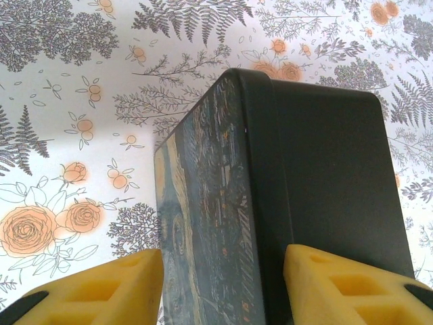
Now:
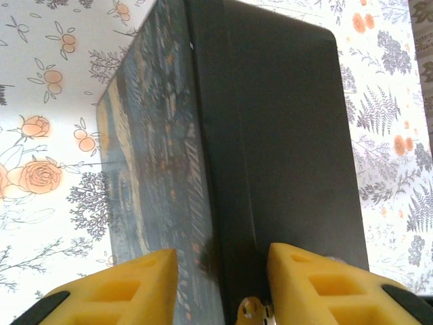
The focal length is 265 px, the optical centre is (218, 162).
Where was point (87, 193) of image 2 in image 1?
[124, 227]
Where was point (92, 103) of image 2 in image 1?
[120, 143]
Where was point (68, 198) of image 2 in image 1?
[108, 234]
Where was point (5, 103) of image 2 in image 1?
[48, 155]
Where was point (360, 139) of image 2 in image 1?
[397, 135]
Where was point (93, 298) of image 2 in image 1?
on the gripper
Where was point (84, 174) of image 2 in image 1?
[120, 209]
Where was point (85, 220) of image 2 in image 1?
[125, 252]
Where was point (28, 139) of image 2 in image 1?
[69, 184]
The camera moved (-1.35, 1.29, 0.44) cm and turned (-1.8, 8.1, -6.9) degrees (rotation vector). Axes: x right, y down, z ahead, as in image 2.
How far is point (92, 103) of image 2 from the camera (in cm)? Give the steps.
Same point in image 1: (120, 143)
Lens distortion: small
Corrected for the turn = (120, 143) rotated by (1.8, -8.1, 6.9) degrees = (78, 118)
Disparity in y = 118 - 103 = 15 px
Pixels from centre = 118 - 162 = -44 px
Depth = (focal length * move down - pixels from centre * move ahead) / disparity = (265 * 1.29 - (-44) * 0.44) / 15 = (341.85 - (-19.36)) / 15 = 361.21 / 15 = 24.1 cm
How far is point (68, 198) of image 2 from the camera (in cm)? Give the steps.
Same point in image 1: (108, 234)
Lens distortion: small
Corrected for the turn = (108, 234) rotated by (1.8, -8.1, 6.9) degrees = (54, 213)
Disparity in y = 213 - 198 = 15 px
Pixels from centre = 213 - 162 = 51 px
Depth = (focal length * move down - pixels from centre * move ahead) / disparity = (265 * 1.29 - 51 * 0.44) / 15 = (341.85 - 22.44) / 15 = 319.41 / 15 = 21.3 cm
